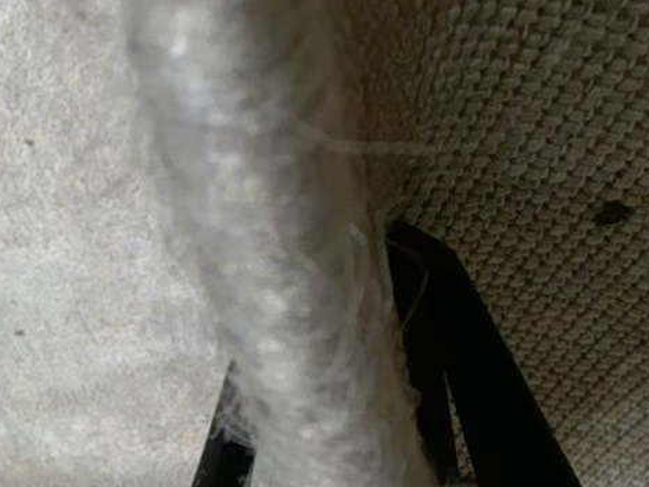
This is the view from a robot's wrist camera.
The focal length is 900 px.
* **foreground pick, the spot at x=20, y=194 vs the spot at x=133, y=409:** the spot at x=20, y=194
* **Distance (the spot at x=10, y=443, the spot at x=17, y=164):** 224 millimeters
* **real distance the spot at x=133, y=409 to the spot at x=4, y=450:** 131 millimeters
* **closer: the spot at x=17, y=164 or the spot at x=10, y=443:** the spot at x=17, y=164
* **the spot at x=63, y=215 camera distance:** 387 millimeters
